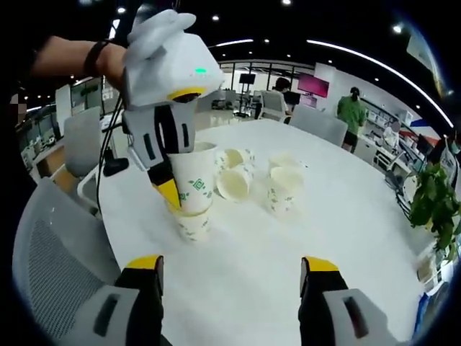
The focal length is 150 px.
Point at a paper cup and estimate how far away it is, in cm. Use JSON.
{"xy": [192, 167], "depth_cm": 16.1}
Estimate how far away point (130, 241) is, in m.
0.221
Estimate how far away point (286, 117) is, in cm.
193.7
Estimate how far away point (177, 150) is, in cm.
16.1
